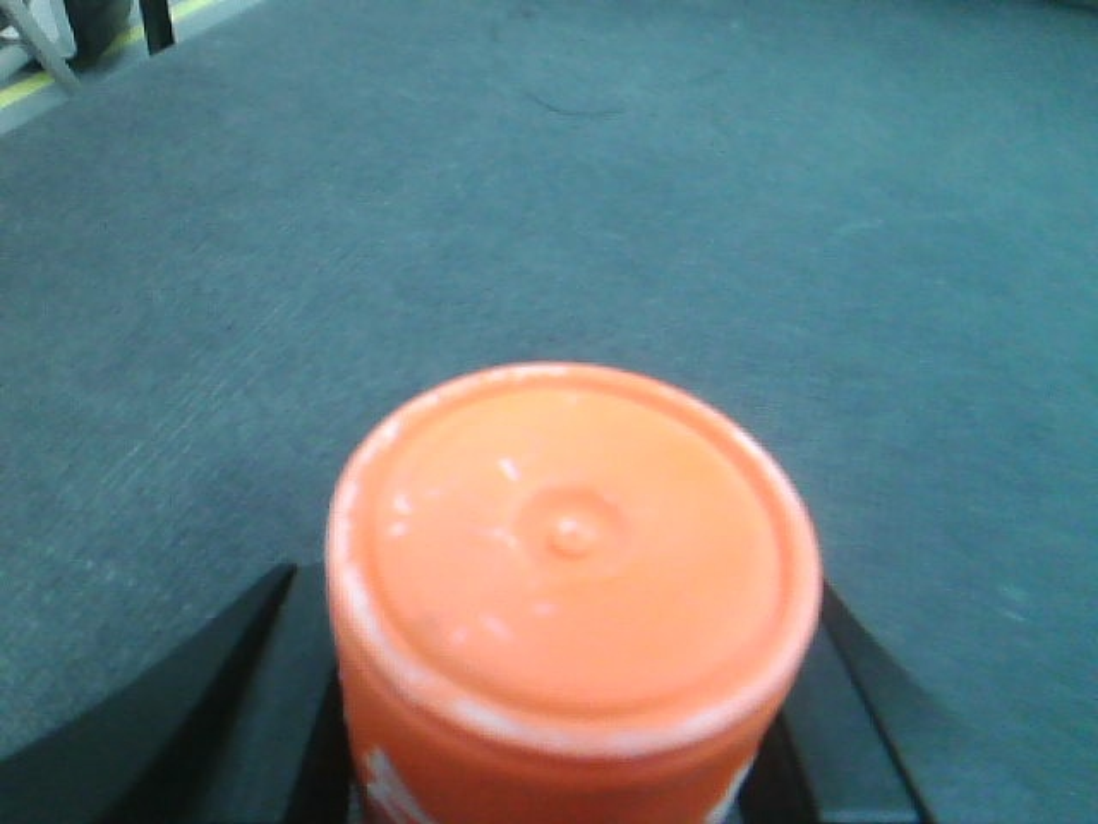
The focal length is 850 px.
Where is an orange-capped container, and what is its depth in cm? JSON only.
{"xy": [573, 565], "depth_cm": 7.7}
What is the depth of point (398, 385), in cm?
20.1
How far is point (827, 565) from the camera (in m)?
0.173
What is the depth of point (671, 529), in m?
0.080
